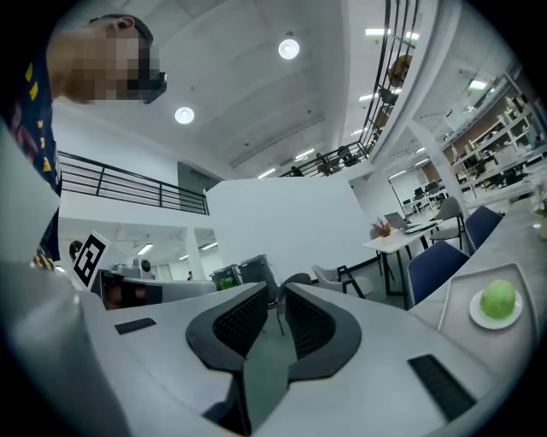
Query: I'd like the distance from the camera to the point at column 355, row 224. I need it in metres. Reply in plain English.
Result: The point at column 355, row 224 sits about 2.71 m away.
Query: Which of these two is further from the camera: the point at column 268, row 229, the point at column 334, row 108? Reply in plain English.
Result: My answer is the point at column 334, row 108.
Query: Find the depth of the point at column 315, row 121. I need it in metres. Reply in plain English.
Result: 5.16 m from the camera.
Query: Which is nearest the camera out of the point at column 193, row 222 and the point at column 292, row 123? Reply in plain English.
Result: It's the point at column 193, row 222.
Query: I'd like the distance from the camera to the point at column 286, row 230. I need it in metres. Reply in plain English.
Result: The depth is 3.07 m.
